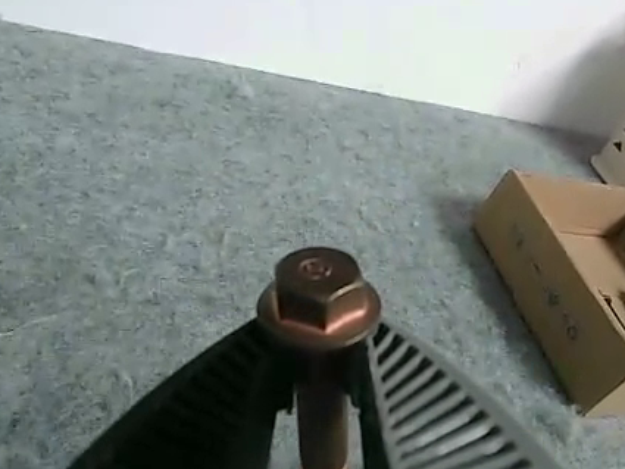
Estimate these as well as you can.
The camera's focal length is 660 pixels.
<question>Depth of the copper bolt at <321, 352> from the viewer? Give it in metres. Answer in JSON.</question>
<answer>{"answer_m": 0.113}</answer>
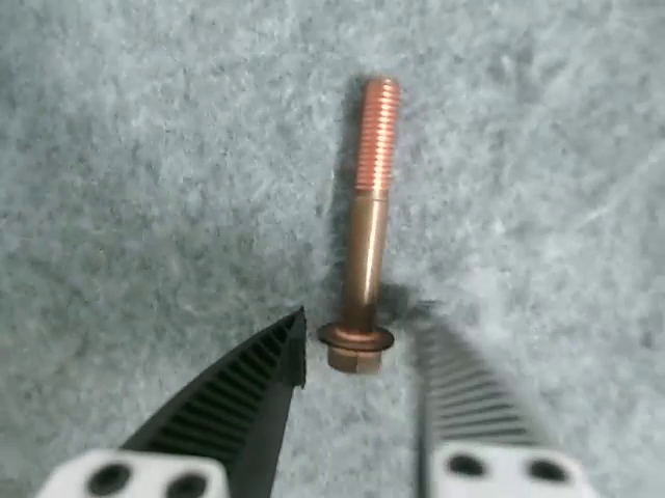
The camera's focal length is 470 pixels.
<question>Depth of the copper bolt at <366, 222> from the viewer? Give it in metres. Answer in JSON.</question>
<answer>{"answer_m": 0.118}</answer>
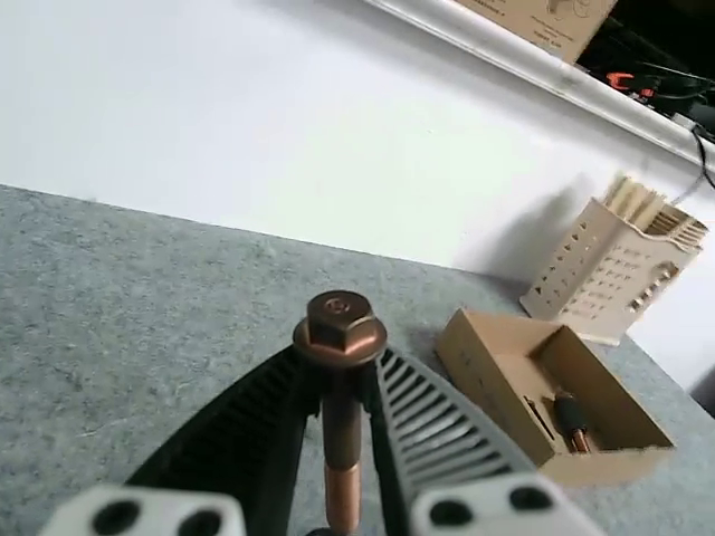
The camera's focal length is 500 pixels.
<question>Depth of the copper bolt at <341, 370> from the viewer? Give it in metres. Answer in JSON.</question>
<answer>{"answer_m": 0.114}</answer>
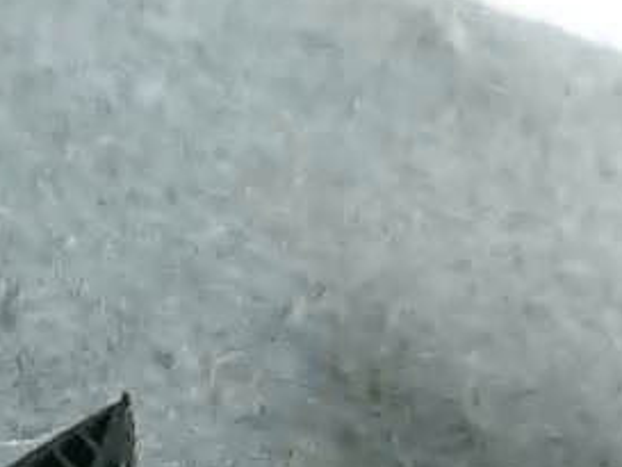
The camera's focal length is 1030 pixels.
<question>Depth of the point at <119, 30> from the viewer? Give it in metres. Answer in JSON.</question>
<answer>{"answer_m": 0.335}</answer>
